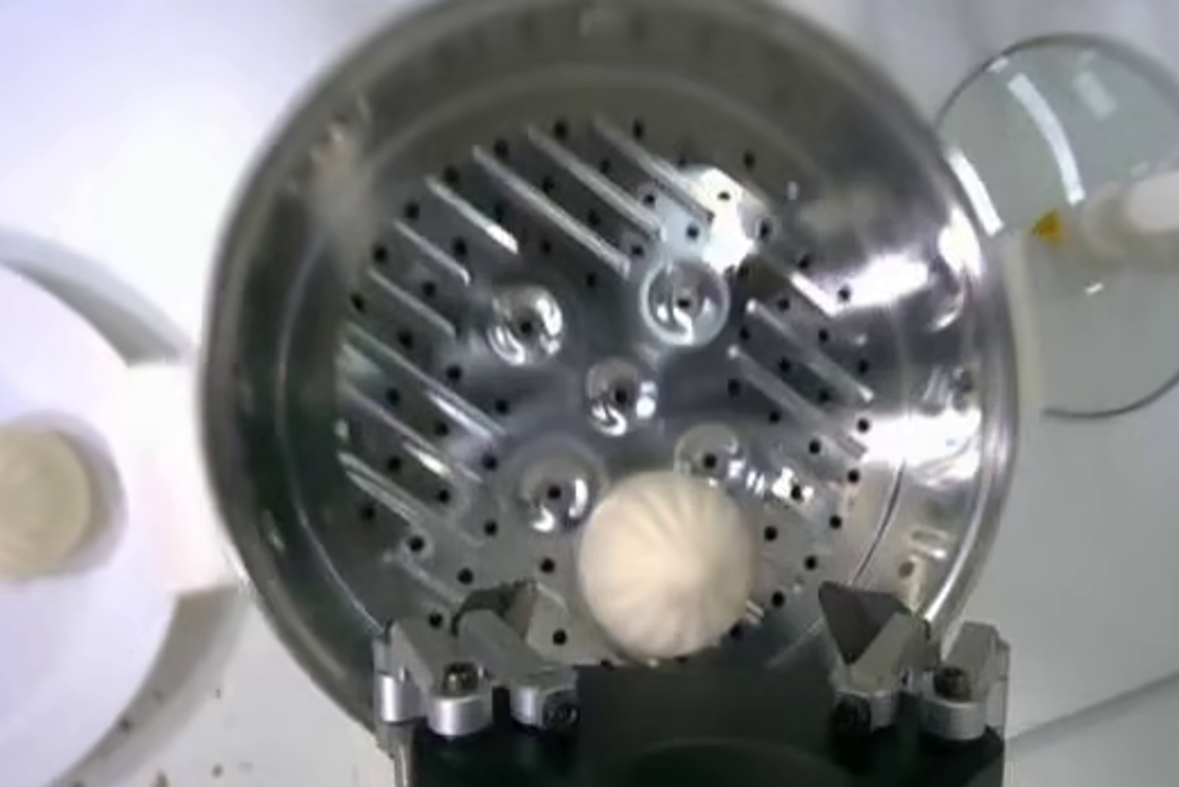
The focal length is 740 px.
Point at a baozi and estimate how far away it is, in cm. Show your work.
Pixel: (672, 565)
Edge pixels: (576, 581), (756, 545)
Apparent size = √((756 - 576)² + (581 - 545)²) = 184 px
Actual size ≈ 7.9 cm
Distance from the camera = focal length × actual size / apparent size = 740 × 7.9 / 184 = 31.8 cm
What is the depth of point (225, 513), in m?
0.24
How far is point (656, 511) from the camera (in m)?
0.31
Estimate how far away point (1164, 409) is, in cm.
59.2
